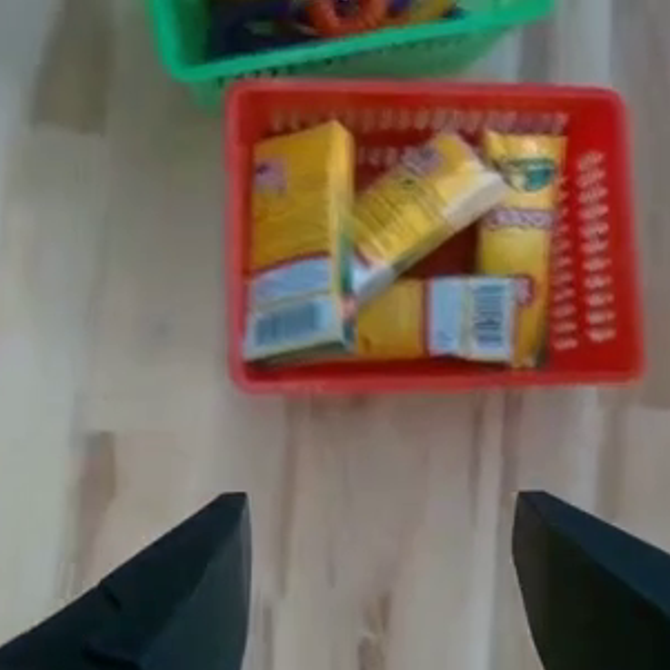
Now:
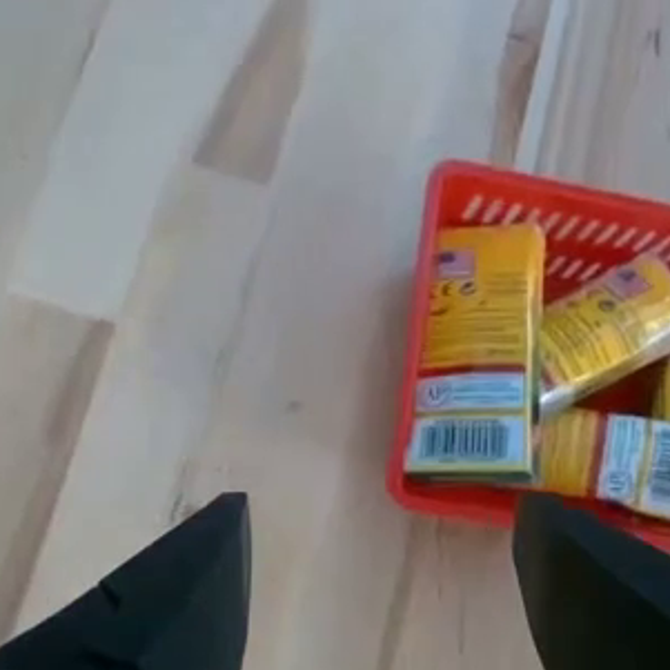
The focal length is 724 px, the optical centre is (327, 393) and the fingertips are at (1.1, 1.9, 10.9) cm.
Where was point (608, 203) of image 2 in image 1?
[397, 92]
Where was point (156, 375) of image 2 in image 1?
[36, 322]
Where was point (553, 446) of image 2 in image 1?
[383, 317]
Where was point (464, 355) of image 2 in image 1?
[280, 252]
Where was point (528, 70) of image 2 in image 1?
out of view
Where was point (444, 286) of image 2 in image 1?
[261, 194]
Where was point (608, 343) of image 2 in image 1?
[413, 218]
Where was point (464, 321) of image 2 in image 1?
[279, 222]
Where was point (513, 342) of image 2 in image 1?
[319, 233]
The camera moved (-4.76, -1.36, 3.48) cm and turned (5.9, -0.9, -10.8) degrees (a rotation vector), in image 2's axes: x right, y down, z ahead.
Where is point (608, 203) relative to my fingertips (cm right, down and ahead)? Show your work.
Same point in image 1: (397, 92)
Lens distortion: small
With the camera's turn undone = (397, 92) rotated by (-5.9, 0.9, 10.8) degrees = (452, 194)
Disparity in x = 452 - 608 = -156 px
Pixels from centre = 452 - 327 = 125 px
Depth = (focal length · move right - pixels from centre · move ahead) / disparity = (724 · (-4.76) - 125 · 3.48) / (-156) = (-3446.24 - 435) / (-156) = -3881.24 / (-156) = 24.9 cm
Right of the camera = (x - centre x) · depth / focal length = (608 - 327) · 24.9 / 724 = 9.7 cm
Down from the camera = (y - centre y) · depth / focal length = (203 - 393) · 24.9 / 724 = -6.5 cm
From the fingertips = (right, down, depth) - fingertips = (9.7, -6.5, 24.9) - (1.1, 1.9, 10.9) = (8.6, -8.4, 14.0) cm
Between the fingers? no
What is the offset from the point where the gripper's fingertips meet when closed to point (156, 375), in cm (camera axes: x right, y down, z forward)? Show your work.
Same point in image 1: (36, 322)
Lens distortion: small
With the camera's turn undone = (36, 322) rotated by (-5.9, 0.9, 10.8) degrees = (63, 345)
Disparity in x = 63 - 156 = -93 px
Pixels from centre = 63 - 327 = -264 px
Depth = (focal length · move right - pixels from centre · move ahead) / disparity = (724 · (-4.76) - (-264) · 3.48) / (-93) = (-3446.24 - (-918.72)) / (-93) = -2527.52 / (-93) = 27.2 cm
Right of the camera = (x - centre x) · depth / focal length = (156 - 327) · 27.2 / 724 = -6.4 cm
Down from the camera = (y - centre y) · depth / focal length = (375 - 393) · 27.2 / 724 = -0.7 cm
From the fingertips = (right, down, depth) - fingertips = (-6.4, -0.7, 27.2) - (1.1, 1.9, 10.9) = (-7.5, -2.6, 16.3) cm
Between the fingers? no
